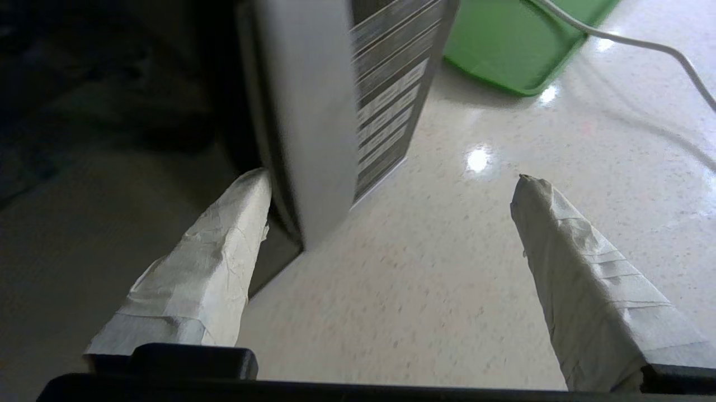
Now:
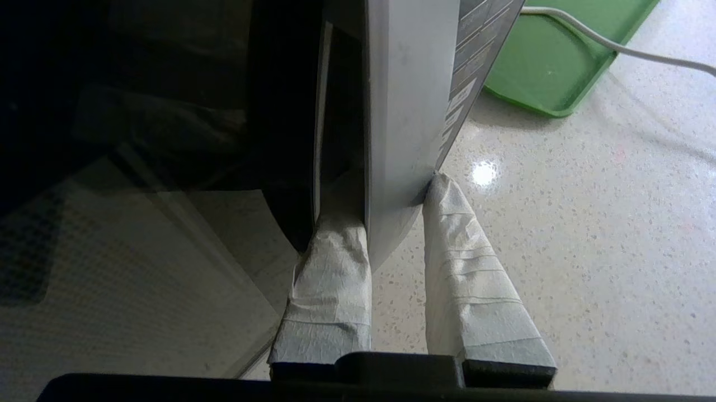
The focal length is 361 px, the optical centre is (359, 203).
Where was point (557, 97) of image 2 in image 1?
[528, 77]
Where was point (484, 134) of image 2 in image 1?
[457, 111]
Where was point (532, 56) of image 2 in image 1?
[507, 38]
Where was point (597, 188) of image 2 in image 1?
[561, 162]
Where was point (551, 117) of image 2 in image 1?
[522, 95]
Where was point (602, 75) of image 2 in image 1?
[573, 56]
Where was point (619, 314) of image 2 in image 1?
hidden
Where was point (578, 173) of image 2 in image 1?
[544, 148]
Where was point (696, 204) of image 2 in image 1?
[652, 177]
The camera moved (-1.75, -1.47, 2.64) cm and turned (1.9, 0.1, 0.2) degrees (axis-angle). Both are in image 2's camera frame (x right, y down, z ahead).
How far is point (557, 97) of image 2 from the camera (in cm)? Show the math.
In image 1: (528, 77)
Lens distortion: small
Corrected for the turn = (528, 77) rotated by (-1.9, -0.1, -0.2) degrees = (525, 90)
Shift in x = 525 - 557 = -32 px
Pixels from centre = 525 - 359 = 166 px
Depth = (focal length × move right - pixels from centre × move ahead) / shift = (361 × (-1.75) - 166 × 2.64) / (-32) = (-631.75 - 438.24) / (-32) = -1069.99 / (-32) = 33.4 cm
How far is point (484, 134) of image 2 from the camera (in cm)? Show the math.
In image 1: (457, 111)
Lens distortion: small
Corrected for the turn = (457, 111) rotated by (-1.9, -0.1, -0.2) degrees = (455, 123)
Shift in x = 455 - 484 = -29 px
Pixels from centre = 455 - 359 = 96 px
Depth = (focal length × move right - pixels from centre × move ahead) / shift = (361 × (-1.75) - 96 × 2.64) / (-29) = (-631.75 - 253.44) / (-29) = -885.19 / (-29) = 30.5 cm
